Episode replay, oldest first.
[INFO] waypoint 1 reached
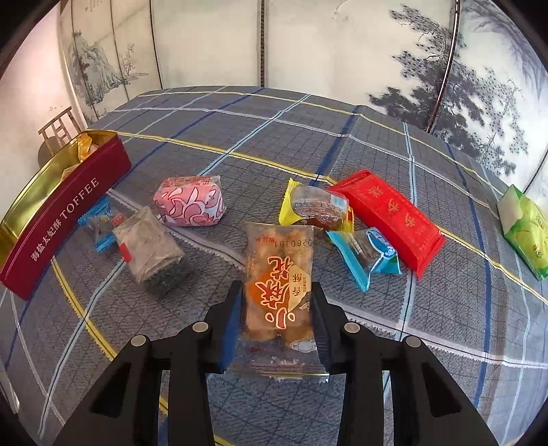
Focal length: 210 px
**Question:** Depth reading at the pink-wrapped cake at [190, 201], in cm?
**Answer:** 13.8 cm

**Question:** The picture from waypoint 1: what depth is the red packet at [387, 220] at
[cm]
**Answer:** 15.0 cm

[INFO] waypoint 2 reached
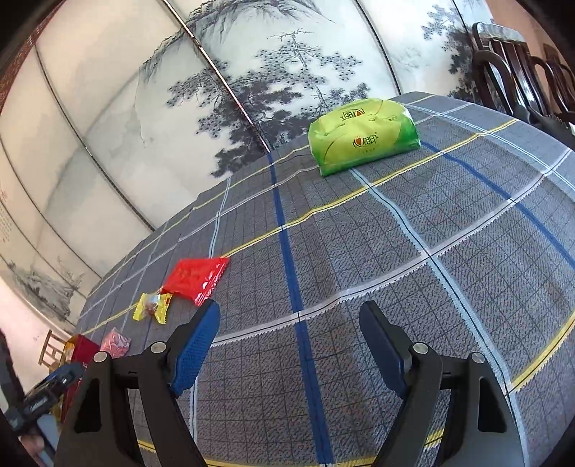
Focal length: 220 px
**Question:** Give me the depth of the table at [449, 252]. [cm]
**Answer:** 12.4 cm

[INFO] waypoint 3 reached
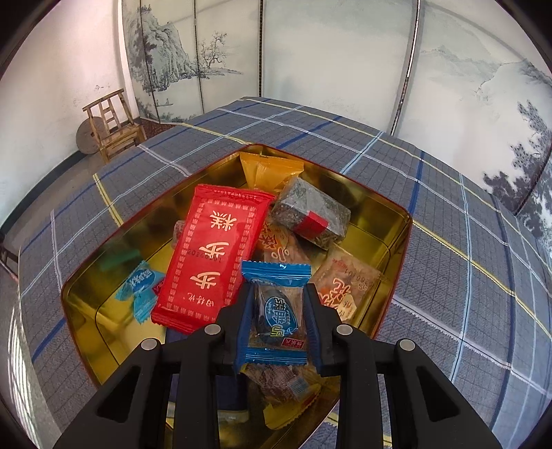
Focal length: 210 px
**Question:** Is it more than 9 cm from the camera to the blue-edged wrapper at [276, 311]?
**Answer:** Yes

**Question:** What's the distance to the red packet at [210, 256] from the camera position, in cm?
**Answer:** 12.5 cm

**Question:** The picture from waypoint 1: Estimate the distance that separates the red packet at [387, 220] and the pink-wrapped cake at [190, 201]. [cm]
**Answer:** 14.9 cm

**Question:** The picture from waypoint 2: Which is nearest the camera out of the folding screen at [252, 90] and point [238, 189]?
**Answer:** Point [238, 189]

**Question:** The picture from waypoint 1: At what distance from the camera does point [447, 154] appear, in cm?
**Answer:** 26.6 cm

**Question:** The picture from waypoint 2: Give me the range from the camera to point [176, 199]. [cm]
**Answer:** 64.7 cm

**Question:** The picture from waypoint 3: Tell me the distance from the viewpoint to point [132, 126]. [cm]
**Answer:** 132.1 cm

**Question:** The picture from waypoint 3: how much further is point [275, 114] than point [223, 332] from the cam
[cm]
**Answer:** 34.4 cm

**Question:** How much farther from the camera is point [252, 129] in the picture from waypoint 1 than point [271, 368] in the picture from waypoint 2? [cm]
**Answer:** 12.8 cm

